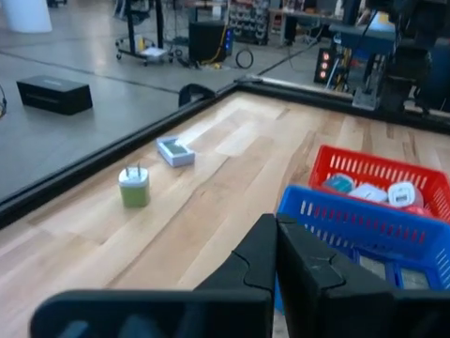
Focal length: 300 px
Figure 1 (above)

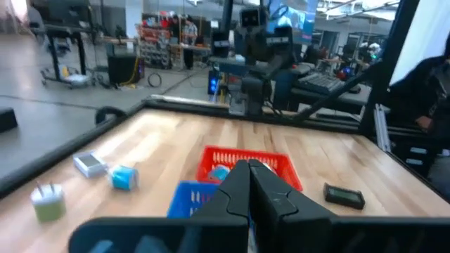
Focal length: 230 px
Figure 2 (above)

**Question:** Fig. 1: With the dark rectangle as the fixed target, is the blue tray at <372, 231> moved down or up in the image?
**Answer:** Up.

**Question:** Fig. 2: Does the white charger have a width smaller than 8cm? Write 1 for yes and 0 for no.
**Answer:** 1

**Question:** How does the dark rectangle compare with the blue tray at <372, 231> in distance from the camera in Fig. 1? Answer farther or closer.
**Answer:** Farther.

